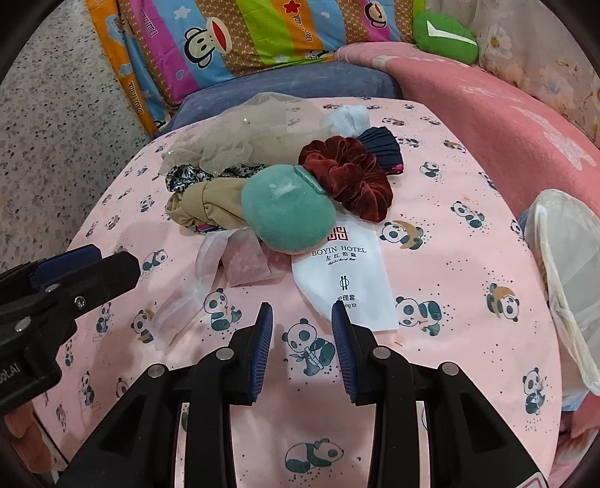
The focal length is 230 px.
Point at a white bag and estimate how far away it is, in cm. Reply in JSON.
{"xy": [347, 270], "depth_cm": 15.2}
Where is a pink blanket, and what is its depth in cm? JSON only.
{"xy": [449, 87], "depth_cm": 35.6}
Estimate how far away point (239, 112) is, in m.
0.182
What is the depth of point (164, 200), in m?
0.260
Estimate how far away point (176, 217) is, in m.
0.196
